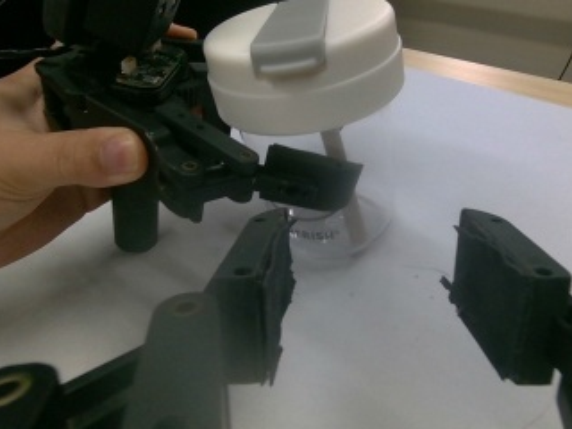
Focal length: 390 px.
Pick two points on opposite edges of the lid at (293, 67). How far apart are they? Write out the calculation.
Physical size ≈ 7.3 cm
Endpoints: (209, 83), (399, 49)
Apparent size = √((399 - 209)² + (83 - 49)²) = 193 px
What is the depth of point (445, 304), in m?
0.19
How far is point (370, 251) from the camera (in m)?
0.21
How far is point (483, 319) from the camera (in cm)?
8.8
